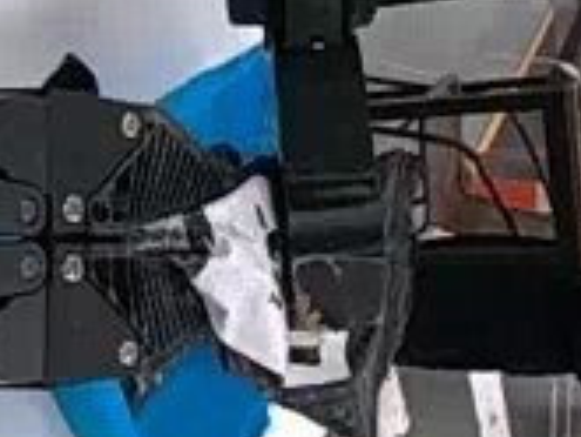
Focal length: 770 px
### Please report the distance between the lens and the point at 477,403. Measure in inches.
168.9in

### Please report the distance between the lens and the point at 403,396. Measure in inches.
127.6in

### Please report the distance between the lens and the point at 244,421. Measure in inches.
22.0in

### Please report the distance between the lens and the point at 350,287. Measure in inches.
11.4in

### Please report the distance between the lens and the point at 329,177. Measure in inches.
11.4in

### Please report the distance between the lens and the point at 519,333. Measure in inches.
58.9in

